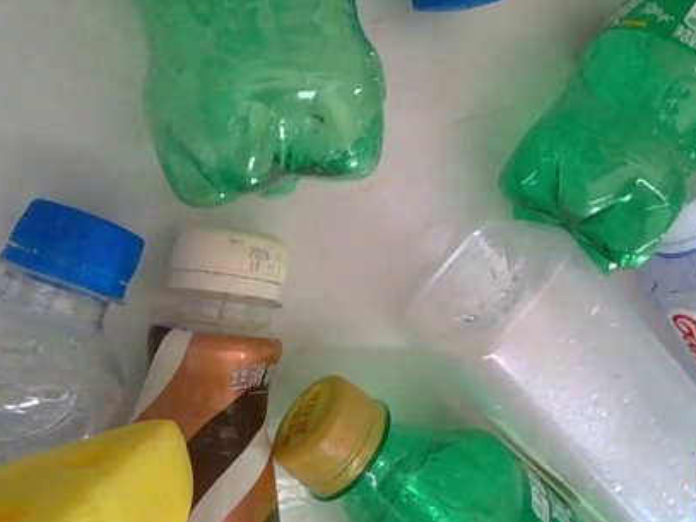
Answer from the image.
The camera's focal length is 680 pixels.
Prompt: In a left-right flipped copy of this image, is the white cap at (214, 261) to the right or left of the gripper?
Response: right

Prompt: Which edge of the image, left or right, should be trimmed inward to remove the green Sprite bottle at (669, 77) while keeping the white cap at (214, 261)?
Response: right

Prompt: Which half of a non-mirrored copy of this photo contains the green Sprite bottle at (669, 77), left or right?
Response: right

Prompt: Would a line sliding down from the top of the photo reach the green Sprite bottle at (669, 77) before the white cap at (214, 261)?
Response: yes

